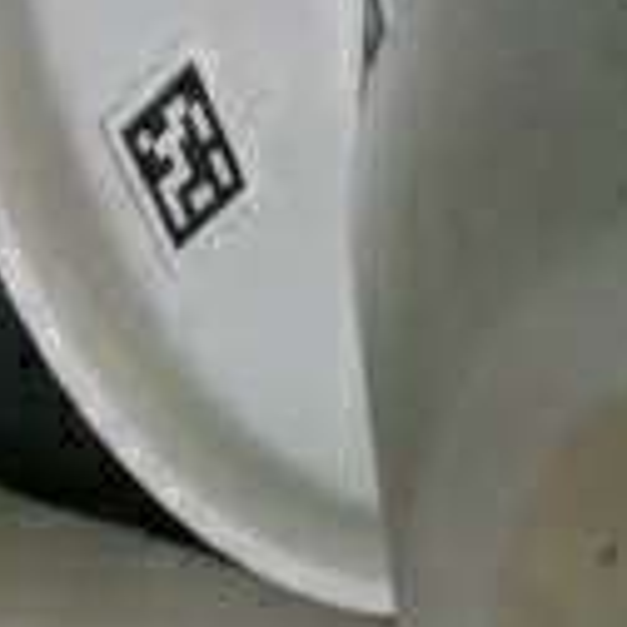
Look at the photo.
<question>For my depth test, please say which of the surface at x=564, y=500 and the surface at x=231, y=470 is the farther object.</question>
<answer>The surface at x=231, y=470</answer>
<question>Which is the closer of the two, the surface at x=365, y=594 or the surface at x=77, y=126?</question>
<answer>The surface at x=77, y=126</answer>
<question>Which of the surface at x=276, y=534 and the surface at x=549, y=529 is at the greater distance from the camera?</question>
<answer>The surface at x=276, y=534</answer>
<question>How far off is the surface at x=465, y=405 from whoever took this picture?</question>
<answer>About 6.6 cm</answer>
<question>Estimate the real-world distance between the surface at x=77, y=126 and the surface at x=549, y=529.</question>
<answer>About 12.3 cm</answer>
